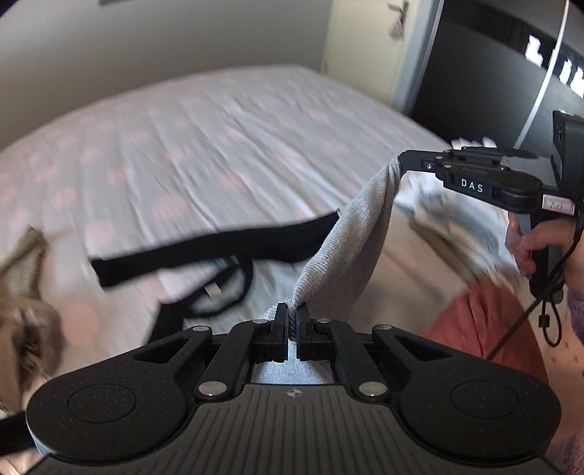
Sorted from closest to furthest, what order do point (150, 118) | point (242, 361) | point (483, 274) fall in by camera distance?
point (242, 361) → point (483, 274) → point (150, 118)

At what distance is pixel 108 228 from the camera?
417 millimetres

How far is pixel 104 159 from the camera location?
548mm

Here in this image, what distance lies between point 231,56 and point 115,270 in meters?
1.995

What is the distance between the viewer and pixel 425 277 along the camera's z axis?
1.431ft

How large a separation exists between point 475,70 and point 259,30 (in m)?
1.608

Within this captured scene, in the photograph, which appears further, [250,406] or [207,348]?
[207,348]

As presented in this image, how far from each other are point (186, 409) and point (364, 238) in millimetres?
153

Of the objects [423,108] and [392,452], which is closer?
[392,452]

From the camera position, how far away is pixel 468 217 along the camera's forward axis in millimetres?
421

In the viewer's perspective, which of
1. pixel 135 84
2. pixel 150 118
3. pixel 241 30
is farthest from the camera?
pixel 241 30

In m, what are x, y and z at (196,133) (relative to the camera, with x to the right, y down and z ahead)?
(-0.263, -0.300, 0.661)

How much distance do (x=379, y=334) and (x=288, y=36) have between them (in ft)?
8.094

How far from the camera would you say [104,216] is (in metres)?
0.434

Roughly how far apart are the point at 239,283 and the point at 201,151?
14.96 inches

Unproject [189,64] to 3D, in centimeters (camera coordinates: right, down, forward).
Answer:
(-74.6, -129.5, 154.9)

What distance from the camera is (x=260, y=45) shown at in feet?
5.726

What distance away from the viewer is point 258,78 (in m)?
1.046

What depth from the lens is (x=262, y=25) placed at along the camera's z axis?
1.618 m

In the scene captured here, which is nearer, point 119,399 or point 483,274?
point 119,399

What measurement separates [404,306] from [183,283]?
1.107ft

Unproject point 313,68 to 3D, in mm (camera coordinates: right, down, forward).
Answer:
(186, -1665, 2202)

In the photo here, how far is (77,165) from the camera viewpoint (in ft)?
1.726
